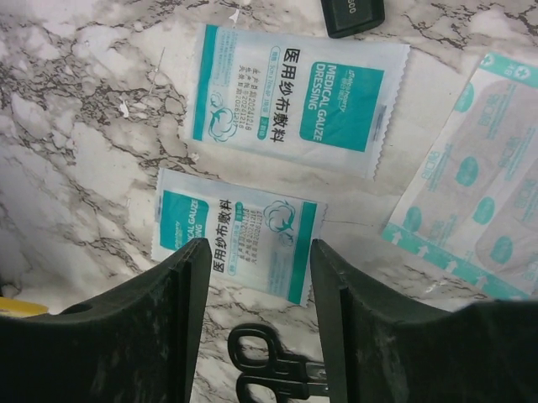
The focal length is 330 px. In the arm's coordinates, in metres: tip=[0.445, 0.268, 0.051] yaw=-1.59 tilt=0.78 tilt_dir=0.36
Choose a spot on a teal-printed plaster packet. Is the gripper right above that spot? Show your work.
Teal-printed plaster packet: at (308, 101)
Spot straight below the gripper: (280, 232)
Error right in the picture ≈ 0.018 m
Error up in the picture ≈ 0.065 m
Picture right, in the arm's axes = (cos(yaw), sin(yaw)) = (cos(-1.59), sin(-1.59)) = (-0.019, -1.000)
Picture up, in the arm's axes = (-sin(yaw), cos(yaw)) = (1.000, -0.019)
Move = error right · picture right + error up · picture up = 0.018 · (-0.019, -1.000) + 0.065 · (1.000, -0.019) = (0.065, -0.019) m
Goal = tip + move = (0.445, 0.268) + (0.065, -0.019) = (0.510, 0.249) m
Distance to move = √(0.065² + (-0.019)²) = 0.068 m
Lined up (within 0.02 m)? 0.068 ≥ 0.02, so no
